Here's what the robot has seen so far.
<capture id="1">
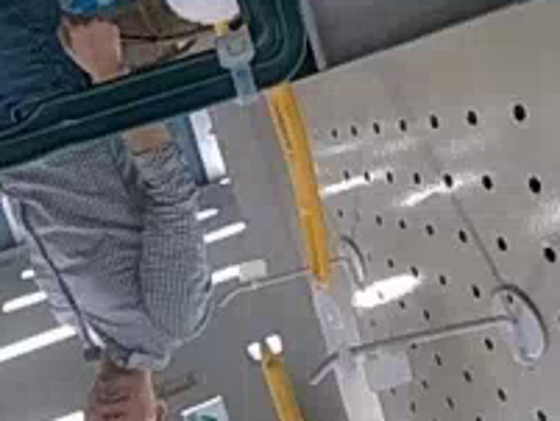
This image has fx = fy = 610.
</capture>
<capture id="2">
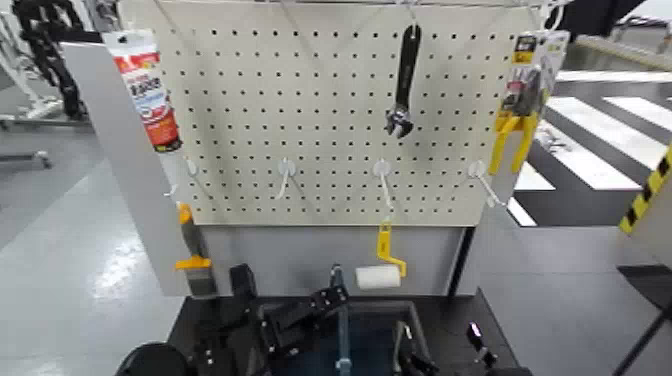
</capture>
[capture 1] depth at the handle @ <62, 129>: 132 millimeters
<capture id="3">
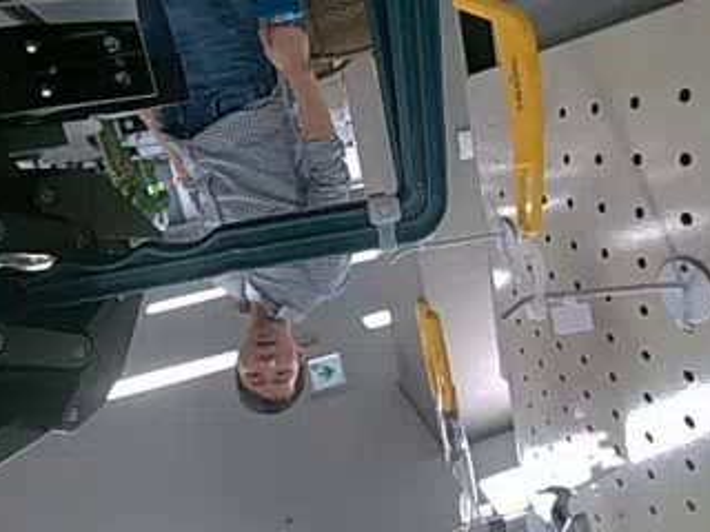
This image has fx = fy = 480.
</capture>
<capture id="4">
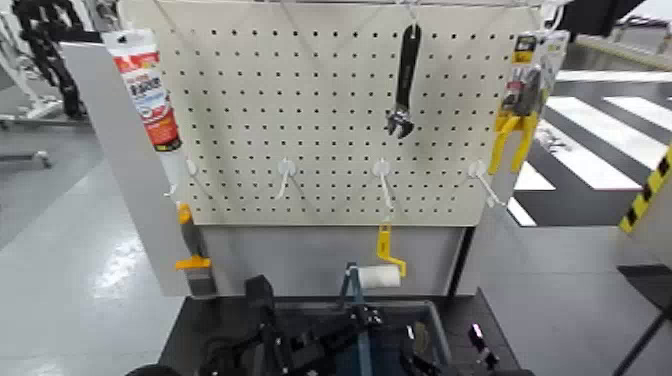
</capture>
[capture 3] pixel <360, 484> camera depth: 2913 millimeters
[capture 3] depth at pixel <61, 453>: 3136 millimeters
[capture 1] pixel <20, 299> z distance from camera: 4028 millimeters
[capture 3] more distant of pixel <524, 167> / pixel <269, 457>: pixel <269, 457>
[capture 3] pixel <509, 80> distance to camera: 203 millimeters
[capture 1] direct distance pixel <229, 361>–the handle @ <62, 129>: 3579 millimeters
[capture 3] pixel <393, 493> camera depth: 2871 millimeters
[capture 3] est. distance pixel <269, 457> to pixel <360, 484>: 605 millimeters
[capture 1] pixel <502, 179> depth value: 254 millimeters
